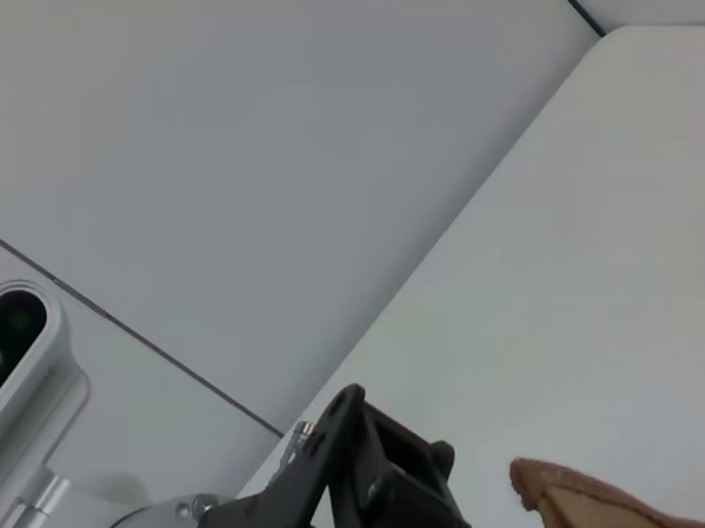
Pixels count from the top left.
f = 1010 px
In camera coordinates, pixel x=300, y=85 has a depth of 74.7 cm.
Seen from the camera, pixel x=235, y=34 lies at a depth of 72.2 cm.
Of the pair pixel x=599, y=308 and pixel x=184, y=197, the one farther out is pixel x=184, y=197.
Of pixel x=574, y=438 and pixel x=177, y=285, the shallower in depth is pixel x=574, y=438.
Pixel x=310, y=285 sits 78.1 cm from the camera.
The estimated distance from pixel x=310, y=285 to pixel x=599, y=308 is 25.7 cm.
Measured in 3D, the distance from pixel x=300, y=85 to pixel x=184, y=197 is 11.9 cm.
